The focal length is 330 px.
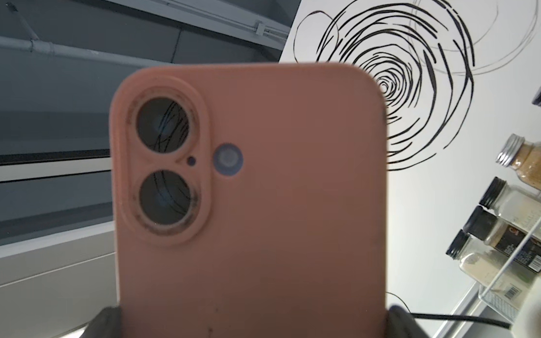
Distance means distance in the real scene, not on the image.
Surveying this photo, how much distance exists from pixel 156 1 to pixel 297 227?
2.408 meters

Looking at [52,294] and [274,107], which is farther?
[52,294]

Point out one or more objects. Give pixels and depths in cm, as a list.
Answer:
- phone (249, 251): 8.5 cm

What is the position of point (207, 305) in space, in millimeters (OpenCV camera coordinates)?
(-17, 32, 86)

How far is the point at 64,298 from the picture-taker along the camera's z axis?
6.925 ft

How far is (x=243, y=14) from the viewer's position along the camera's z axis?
2664mm

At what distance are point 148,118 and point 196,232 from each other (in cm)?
2.9

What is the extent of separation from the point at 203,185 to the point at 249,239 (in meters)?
0.017

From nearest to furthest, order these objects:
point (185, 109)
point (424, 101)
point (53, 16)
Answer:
1. point (185, 109)
2. point (424, 101)
3. point (53, 16)

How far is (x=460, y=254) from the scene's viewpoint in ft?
1.637

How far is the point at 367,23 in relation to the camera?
63.6 cm

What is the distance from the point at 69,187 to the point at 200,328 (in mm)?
2625

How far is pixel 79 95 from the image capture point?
2.363m

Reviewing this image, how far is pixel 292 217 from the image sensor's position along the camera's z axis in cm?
8.5

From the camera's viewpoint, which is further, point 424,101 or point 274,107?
point 424,101

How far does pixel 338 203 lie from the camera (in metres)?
0.085

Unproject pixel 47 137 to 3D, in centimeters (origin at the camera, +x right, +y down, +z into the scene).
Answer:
(-168.3, -22.4, 235.1)

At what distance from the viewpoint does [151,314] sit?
8.6cm
